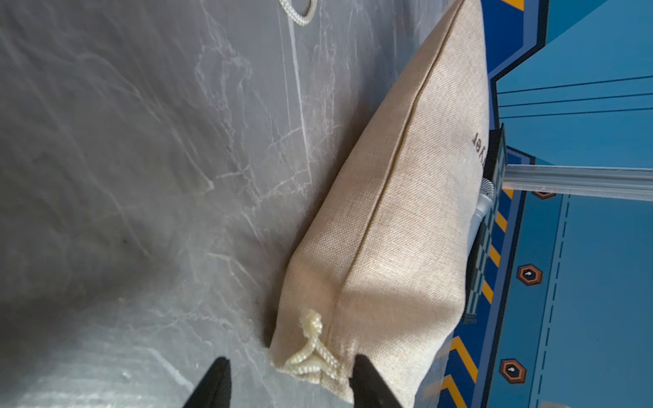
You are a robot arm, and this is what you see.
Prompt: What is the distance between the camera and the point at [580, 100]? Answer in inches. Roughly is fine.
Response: 21

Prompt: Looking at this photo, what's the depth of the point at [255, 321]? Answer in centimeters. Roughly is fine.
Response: 15

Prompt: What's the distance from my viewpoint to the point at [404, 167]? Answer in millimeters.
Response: 169

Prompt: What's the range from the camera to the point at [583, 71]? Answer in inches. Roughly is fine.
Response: 19

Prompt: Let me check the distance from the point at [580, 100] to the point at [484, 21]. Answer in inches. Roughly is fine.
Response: 9

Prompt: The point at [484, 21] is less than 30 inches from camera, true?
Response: Yes.

